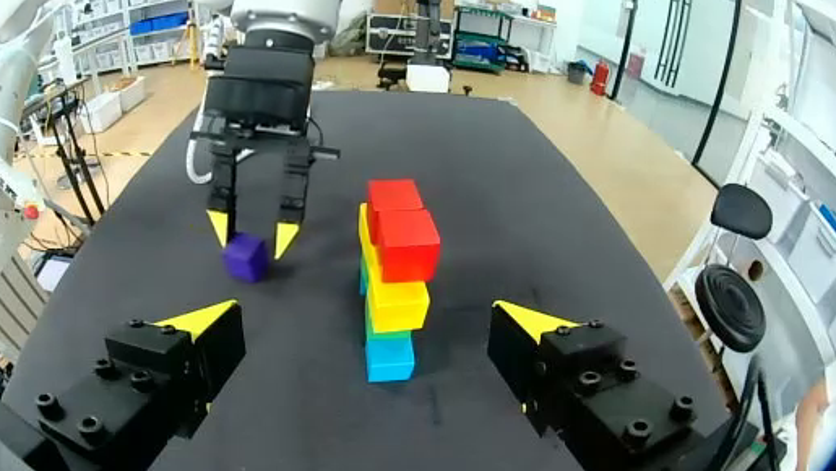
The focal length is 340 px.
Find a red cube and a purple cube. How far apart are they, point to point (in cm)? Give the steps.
Red cube: pixel (409, 242), depth ≈ 17.9 cm
Purple cube: pixel (244, 254), depth ≈ 27.7 cm
Difference in the image plane ≈ 13.6 cm
Depth difference = 27.7 − 17.9 = 9.8 cm
Straight-line distance = √(difference in the image plane² + depth difference²) = √(13.6² + 9.8²) = 16.8 cm
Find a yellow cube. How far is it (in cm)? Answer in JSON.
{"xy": [398, 304], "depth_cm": 18.2}
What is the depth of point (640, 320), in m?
0.252
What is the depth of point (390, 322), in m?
0.189
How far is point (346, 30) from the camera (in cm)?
373.2
